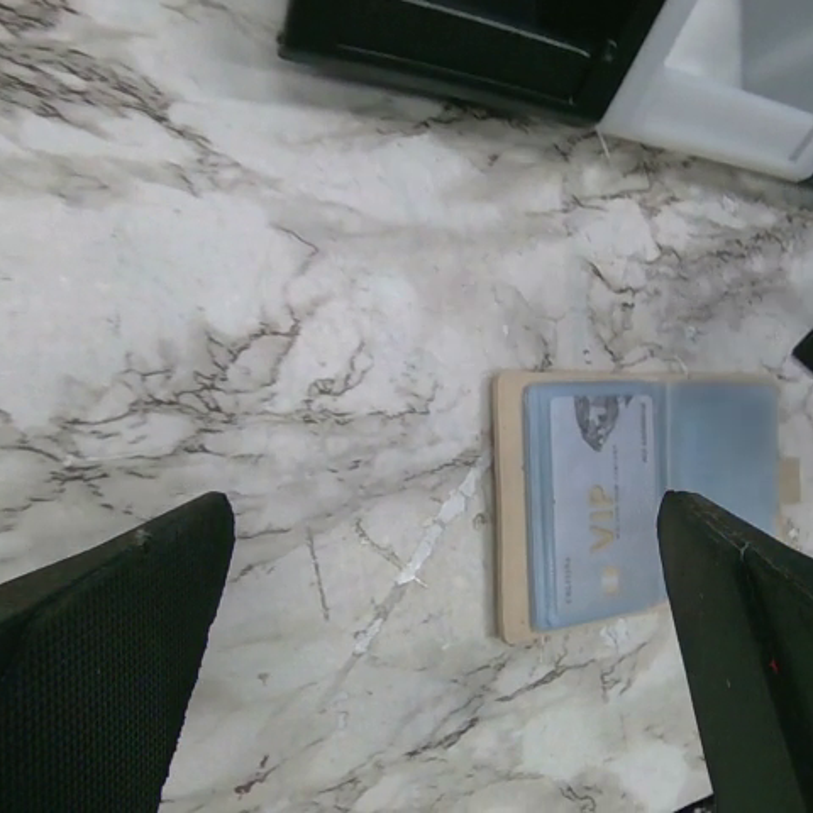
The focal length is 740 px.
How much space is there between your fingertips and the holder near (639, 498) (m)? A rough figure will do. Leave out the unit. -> 0.17
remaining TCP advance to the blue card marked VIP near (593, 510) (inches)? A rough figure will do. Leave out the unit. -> 3
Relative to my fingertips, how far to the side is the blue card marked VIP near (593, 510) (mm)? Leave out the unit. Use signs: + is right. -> 53
